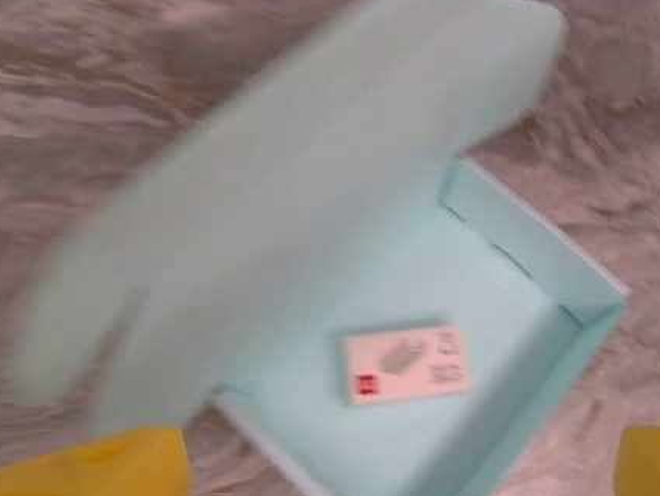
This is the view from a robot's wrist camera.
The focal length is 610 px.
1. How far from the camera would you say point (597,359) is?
around 0.291m
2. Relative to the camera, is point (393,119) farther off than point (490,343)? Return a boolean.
false
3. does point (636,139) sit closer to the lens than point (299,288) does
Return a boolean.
false
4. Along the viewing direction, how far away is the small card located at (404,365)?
around 0.270m
